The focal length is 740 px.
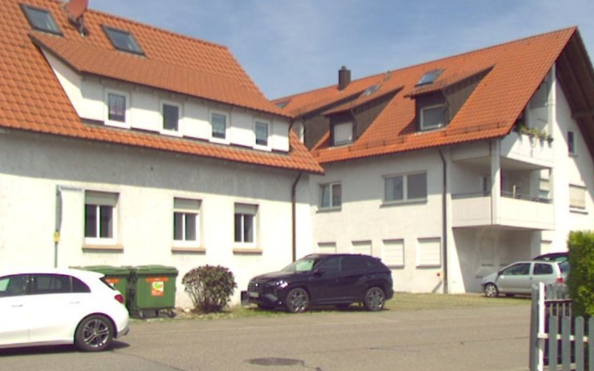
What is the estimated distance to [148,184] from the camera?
20.2 m

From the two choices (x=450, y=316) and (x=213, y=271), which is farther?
(x=450, y=316)

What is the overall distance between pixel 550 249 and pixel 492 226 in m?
7.33

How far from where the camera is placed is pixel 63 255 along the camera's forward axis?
18143 mm

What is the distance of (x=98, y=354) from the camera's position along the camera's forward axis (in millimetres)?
12155

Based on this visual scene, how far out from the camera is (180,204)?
21158 mm

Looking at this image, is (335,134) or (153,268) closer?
(153,268)

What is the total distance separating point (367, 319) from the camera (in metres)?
20.1

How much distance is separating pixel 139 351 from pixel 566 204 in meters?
29.2

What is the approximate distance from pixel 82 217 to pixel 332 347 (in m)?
8.05

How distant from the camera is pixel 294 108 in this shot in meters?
45.1

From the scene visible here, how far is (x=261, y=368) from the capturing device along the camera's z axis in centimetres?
1076

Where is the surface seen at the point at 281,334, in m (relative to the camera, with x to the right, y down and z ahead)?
(-0.36, 3.26, 16.58)

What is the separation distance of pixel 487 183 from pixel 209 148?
53.8ft

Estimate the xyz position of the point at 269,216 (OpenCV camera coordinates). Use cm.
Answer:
(-90, 97, 2357)

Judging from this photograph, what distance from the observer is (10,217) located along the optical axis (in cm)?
1722

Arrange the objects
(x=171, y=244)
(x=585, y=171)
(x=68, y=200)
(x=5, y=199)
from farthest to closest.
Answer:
(x=585, y=171) > (x=171, y=244) > (x=68, y=200) > (x=5, y=199)

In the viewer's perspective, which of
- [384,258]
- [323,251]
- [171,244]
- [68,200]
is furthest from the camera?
[323,251]

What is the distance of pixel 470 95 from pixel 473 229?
21.3ft

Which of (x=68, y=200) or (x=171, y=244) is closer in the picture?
(x=68, y=200)

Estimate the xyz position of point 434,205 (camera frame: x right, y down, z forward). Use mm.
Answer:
(5783, 860, 31675)

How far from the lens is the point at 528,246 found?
112 feet

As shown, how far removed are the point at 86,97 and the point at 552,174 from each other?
73.0 feet
